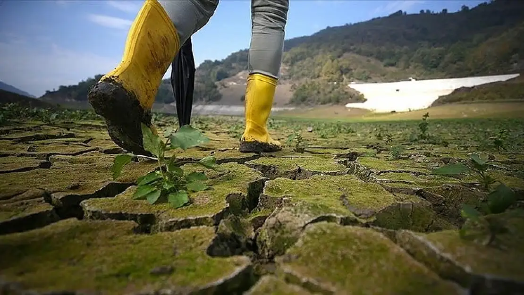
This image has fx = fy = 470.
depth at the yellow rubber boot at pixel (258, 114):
1.5m.
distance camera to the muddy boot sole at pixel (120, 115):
1.1m.
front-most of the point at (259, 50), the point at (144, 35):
The point at (144, 35).
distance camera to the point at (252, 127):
1.5m.
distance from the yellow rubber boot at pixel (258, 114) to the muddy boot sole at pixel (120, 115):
0.5m.
